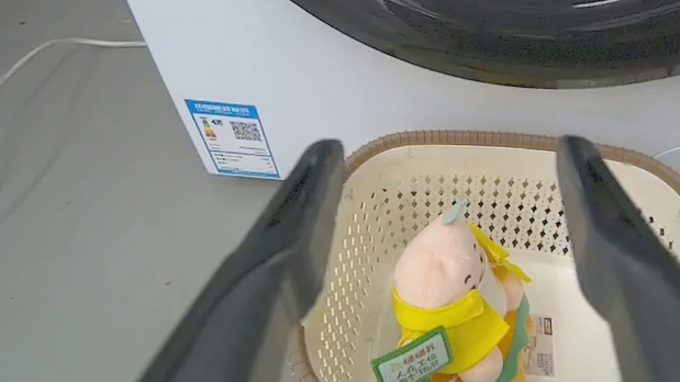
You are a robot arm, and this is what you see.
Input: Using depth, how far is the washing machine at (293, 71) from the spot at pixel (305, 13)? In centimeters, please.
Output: 6.3
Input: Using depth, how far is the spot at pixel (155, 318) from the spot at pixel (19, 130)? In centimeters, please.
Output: 36.1
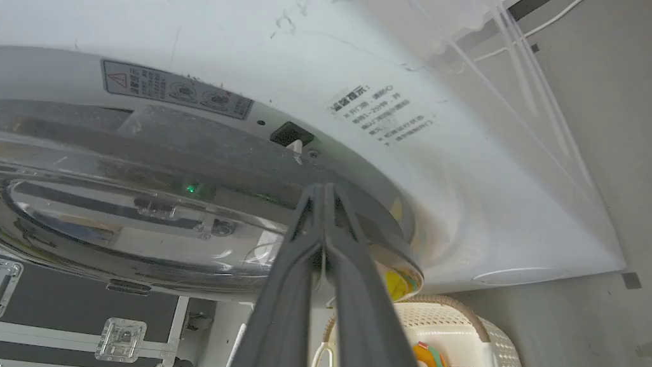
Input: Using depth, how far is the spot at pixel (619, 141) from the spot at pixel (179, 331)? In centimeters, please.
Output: 133.7
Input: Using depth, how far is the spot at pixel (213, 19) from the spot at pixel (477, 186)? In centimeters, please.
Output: 17.8
